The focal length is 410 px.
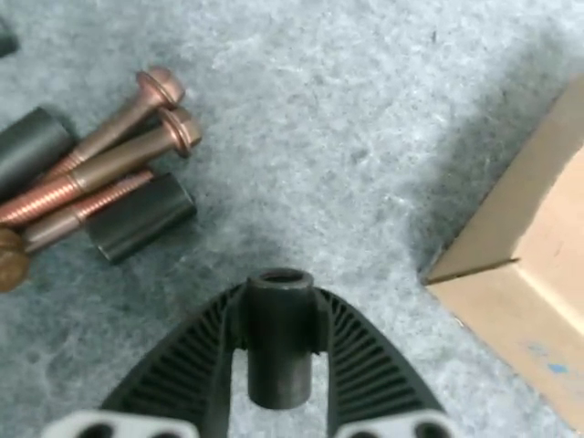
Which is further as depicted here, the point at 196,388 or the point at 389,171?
the point at 389,171

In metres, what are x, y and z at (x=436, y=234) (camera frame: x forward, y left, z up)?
(0.172, -0.056, -0.006)

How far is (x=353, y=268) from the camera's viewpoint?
0.159 meters

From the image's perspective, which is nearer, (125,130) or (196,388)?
(196,388)

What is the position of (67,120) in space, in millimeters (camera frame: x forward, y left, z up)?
(152, 86, 36)

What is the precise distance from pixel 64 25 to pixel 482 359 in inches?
8.25

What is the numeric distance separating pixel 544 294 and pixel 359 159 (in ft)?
0.281

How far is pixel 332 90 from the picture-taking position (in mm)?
181

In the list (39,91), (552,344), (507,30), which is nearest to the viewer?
(552,344)

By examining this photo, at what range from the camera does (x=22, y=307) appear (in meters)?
0.132

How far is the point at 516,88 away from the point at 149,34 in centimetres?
17.5

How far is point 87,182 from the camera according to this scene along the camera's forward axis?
0.137 meters

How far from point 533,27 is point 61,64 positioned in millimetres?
232

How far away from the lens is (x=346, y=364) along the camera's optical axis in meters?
0.092

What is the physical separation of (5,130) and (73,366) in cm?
8.0

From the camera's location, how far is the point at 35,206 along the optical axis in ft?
0.428

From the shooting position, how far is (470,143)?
0.625 feet

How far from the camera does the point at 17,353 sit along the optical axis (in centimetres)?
12.8

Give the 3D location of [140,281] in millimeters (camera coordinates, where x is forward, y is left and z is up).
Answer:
(142, 56, -21)

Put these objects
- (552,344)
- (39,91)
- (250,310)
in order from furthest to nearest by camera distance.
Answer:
(39,91), (552,344), (250,310)

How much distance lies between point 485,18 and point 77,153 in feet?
0.679

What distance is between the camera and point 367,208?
0.551ft

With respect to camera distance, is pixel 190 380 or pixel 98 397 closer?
pixel 190 380
